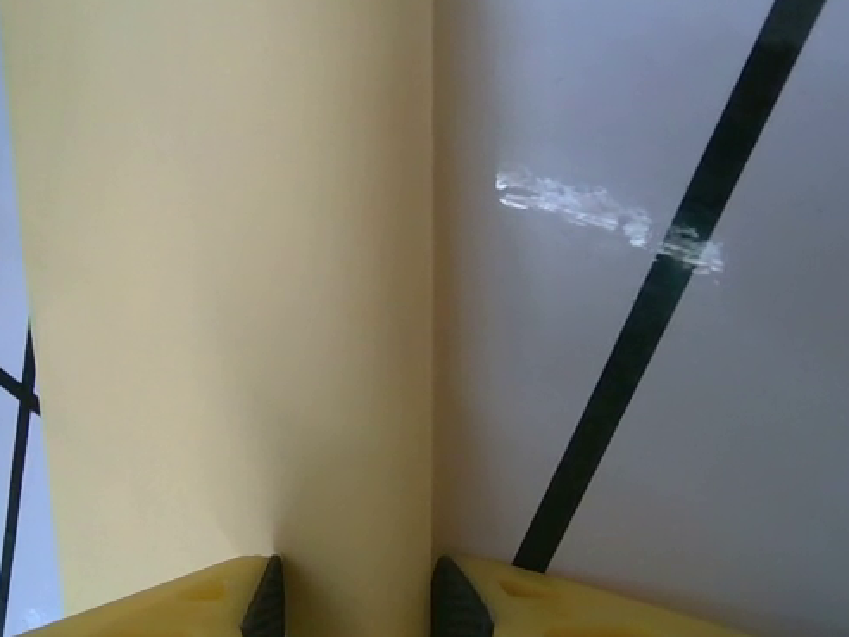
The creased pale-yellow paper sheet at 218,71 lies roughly 3 inches from the fingertips.
